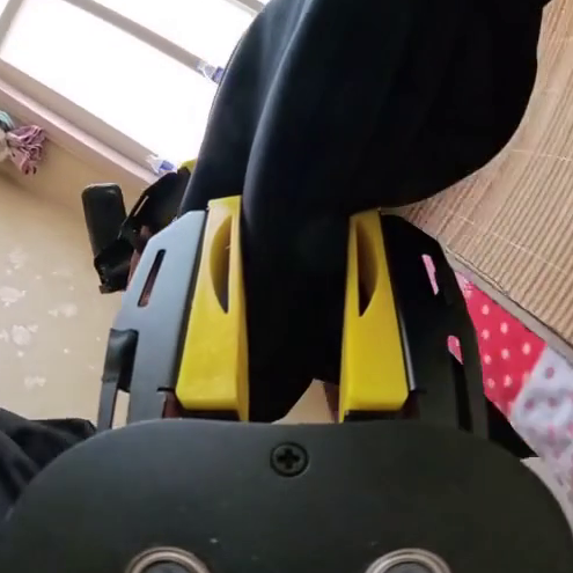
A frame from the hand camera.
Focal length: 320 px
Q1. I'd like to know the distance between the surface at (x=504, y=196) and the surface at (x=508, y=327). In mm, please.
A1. 141mm

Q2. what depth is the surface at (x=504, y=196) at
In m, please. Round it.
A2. 0.29m

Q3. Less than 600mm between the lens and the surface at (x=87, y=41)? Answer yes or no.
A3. no

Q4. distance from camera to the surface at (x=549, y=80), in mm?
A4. 249mm

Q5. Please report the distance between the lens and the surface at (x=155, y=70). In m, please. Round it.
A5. 1.13m

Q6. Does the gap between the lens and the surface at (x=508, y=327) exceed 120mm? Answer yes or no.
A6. yes

